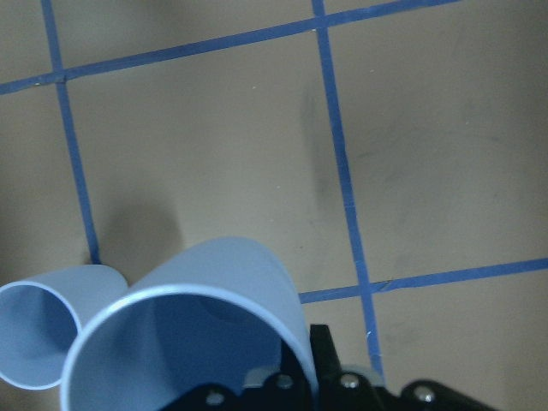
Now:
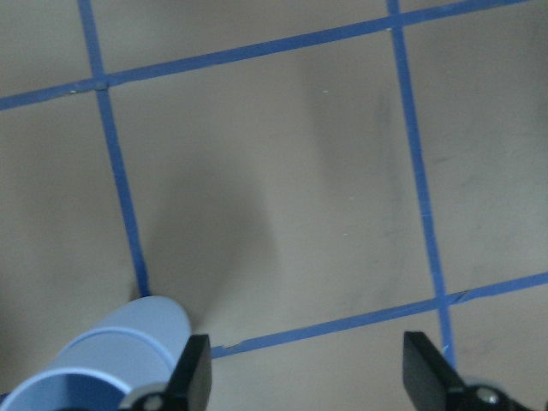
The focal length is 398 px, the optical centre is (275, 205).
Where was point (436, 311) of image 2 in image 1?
[360, 297]
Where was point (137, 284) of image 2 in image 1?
[89, 253]
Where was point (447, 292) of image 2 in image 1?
[371, 280]
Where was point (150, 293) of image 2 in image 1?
[99, 261]
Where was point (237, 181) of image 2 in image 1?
[175, 168]
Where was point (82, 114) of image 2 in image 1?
[44, 104]
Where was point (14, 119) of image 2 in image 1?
out of view
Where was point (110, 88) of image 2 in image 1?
[68, 82]
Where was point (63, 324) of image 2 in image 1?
hidden
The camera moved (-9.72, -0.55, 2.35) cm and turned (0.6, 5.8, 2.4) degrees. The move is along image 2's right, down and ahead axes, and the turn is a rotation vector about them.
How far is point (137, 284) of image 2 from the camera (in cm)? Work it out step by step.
In image 1: (89, 253)
Lens distortion: small
With the camera's turn undone = (89, 253) rotated by (-0.6, -5.8, -2.4) degrees = (39, 269)
Disparity in x = 39 − 137 = -98 px
Pixels from centre = 39 − 275 = -236 px
Depth = (focal length × move right − pixels from centre × move ahead) ÷ disparity = (398 × (-9.72) − (-236) × 2.35) ÷ (-98) = (-3868.56 − (-554.6)) ÷ (-98) = -3313.96 ÷ (-98) = 33.8 cm
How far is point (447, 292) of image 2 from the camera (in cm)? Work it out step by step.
In image 1: (371, 280)
Lens distortion: small
With the camera's turn undone = (371, 280) rotated by (-0.6, -5.8, -2.4) degrees = (332, 280)
Disparity in x = 332 − 447 = -115 px
Pixels from centre = 332 − 275 = 57 px
Depth = (focal length × move right − pixels from centre × move ahead) ÷ disparity = (398 × (-9.72) − 57 × 2.35) ÷ (-115) = (-3868.56 − 133.95) ÷ (-115) = -4002.51 ÷ (-115) = 34.8 cm
